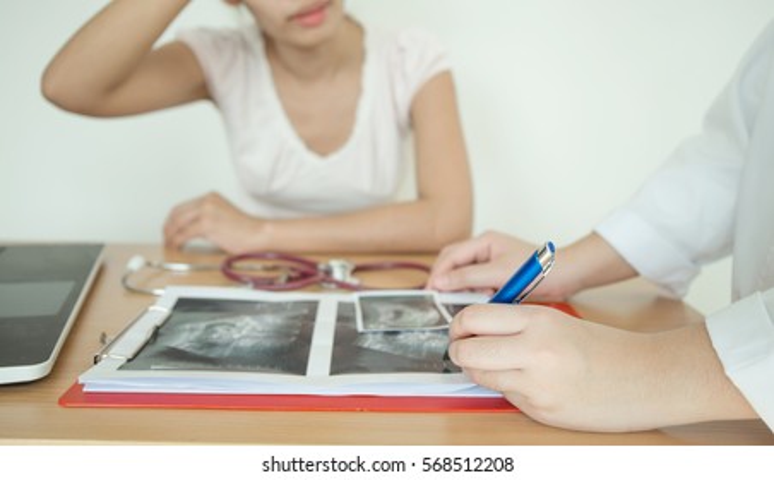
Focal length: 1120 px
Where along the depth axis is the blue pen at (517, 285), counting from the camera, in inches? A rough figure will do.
27 in.
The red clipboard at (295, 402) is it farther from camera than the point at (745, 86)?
No.
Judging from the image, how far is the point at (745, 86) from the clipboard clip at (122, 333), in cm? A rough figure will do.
53 cm.
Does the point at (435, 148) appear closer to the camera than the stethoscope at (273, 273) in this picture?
No.
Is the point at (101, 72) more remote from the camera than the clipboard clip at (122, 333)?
Yes.
